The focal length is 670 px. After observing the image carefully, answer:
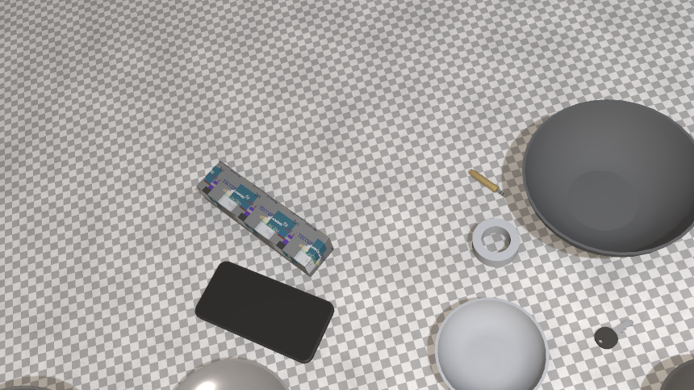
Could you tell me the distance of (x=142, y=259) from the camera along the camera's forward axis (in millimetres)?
820

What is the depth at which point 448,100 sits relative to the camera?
86.0 centimetres

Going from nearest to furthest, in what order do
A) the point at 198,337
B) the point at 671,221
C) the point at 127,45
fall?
the point at 671,221, the point at 198,337, the point at 127,45

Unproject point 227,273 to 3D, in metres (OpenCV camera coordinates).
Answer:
(-0.140, 0.092, 0.785)

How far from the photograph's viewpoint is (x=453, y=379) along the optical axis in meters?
0.68

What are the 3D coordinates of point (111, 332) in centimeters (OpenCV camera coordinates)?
(-27.6, 16.1, 78.2)

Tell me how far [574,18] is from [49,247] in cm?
74.7

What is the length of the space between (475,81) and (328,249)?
0.30m

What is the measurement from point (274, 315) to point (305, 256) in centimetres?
7.5

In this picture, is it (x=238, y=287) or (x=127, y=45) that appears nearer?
(x=238, y=287)

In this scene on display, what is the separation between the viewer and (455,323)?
70.8 centimetres

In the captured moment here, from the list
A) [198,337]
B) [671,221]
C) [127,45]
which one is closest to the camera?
[671,221]

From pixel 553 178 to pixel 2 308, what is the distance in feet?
2.24

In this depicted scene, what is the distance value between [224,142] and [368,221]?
0.752 feet

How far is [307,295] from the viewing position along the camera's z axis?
0.76 meters

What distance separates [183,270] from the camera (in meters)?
0.81

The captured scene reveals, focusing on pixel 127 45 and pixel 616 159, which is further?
pixel 127 45

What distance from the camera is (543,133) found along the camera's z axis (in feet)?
2.47

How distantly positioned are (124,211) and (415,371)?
423 mm

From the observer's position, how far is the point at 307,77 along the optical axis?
911 millimetres

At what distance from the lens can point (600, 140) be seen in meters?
0.78

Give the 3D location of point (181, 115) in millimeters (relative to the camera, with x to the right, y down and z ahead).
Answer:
(-227, -108, 914)
